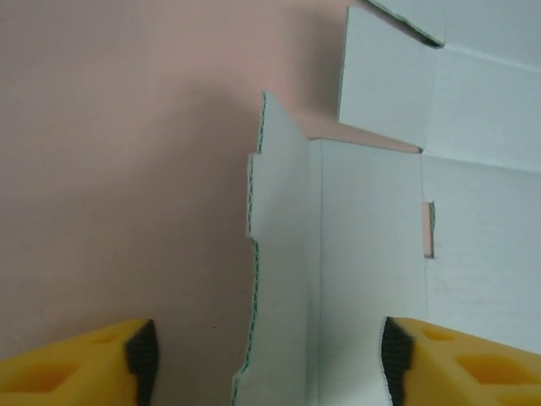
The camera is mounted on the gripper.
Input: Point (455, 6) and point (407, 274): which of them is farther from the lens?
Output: point (455, 6)
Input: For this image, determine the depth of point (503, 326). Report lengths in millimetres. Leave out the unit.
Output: 135
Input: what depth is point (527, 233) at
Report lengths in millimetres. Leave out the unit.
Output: 146
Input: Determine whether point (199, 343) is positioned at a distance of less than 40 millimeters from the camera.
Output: no
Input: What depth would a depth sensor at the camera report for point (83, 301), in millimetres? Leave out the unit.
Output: 93
